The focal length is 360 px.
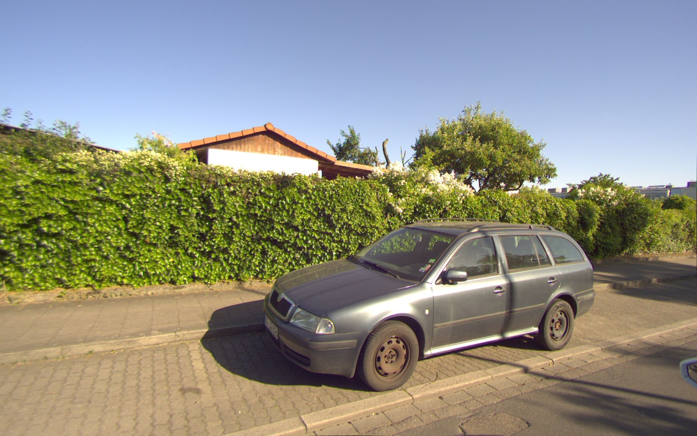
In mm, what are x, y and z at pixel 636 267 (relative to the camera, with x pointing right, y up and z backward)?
(8167, -1301, -10245)

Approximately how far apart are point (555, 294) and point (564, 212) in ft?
22.7

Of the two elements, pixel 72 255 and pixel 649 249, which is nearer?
pixel 72 255

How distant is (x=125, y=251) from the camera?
5.50 metres

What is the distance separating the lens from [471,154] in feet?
37.0

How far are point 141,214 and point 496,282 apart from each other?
507 cm

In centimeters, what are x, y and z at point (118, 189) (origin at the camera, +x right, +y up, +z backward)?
(-342, 44, -526)

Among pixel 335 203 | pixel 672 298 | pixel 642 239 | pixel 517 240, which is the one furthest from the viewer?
pixel 642 239

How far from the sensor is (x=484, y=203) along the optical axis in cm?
860

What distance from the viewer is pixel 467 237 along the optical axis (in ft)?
12.8

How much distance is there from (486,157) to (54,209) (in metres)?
10.6

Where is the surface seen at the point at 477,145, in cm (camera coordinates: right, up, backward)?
(402, 229, -1141)

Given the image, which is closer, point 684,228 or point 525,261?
point 525,261

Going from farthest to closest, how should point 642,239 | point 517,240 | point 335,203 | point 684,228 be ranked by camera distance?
point 684,228 → point 642,239 → point 335,203 → point 517,240

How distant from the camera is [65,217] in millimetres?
4950

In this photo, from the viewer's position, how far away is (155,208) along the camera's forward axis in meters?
5.46

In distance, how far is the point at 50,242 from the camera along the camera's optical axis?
503 cm

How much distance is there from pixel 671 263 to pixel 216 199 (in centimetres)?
1402

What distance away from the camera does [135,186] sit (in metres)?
5.32

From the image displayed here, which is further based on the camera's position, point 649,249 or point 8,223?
point 649,249

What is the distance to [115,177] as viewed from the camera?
5.28 meters

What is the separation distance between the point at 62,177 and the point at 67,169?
0.67 ft

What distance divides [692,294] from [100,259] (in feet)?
38.3
